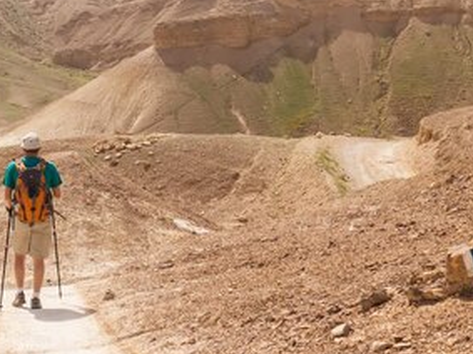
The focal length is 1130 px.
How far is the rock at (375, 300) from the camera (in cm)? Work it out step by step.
Opposite edges: (359, 307), (389, 291)
Physical size: about 26.9 cm
Apparent size = sqrt((389 - 359)^2 + (307 - 291)^2) = 34 px
Distance = focal length * physical size / apparent size = 1130 * 26.9 / 34 = 894.0 cm
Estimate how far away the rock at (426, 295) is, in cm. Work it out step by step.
Opposite edges: (404, 295), (448, 295)
Physical size: about 34.2 cm
Apparent size = 448 - 404 = 44 px
Distance = focal length * physical size / apparent size = 1130 * 34.2 / 44 = 878.3 cm
